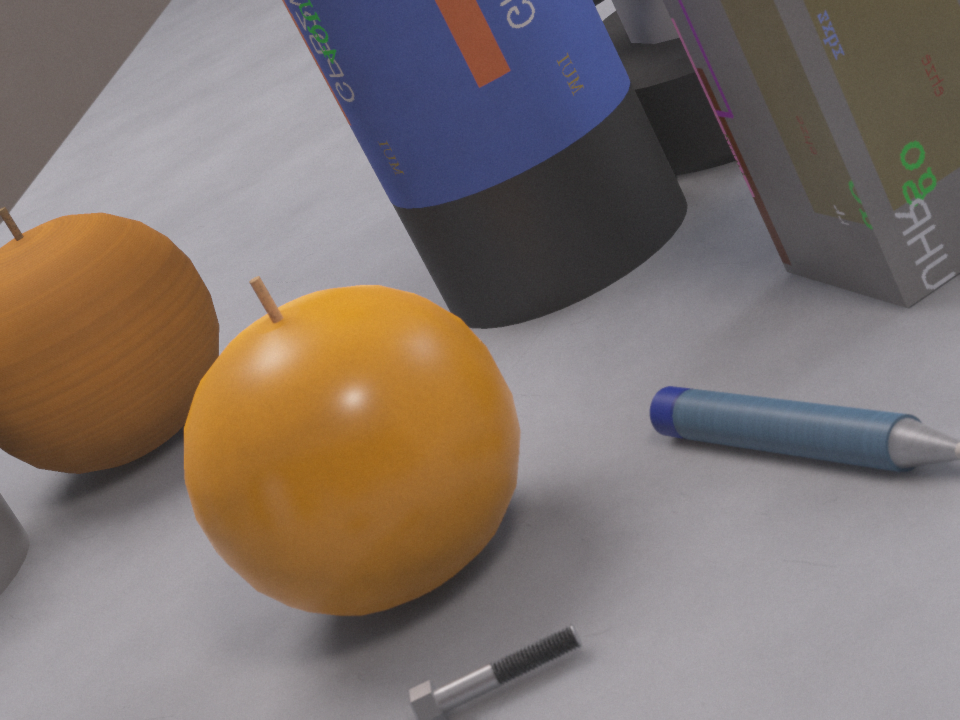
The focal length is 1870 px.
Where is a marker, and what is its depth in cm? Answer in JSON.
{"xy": [801, 429], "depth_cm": 37.0}
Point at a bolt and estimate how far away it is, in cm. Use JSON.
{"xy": [489, 676], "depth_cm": 35.2}
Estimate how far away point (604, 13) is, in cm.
77.6
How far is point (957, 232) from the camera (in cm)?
41.4
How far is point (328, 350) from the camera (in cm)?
37.5
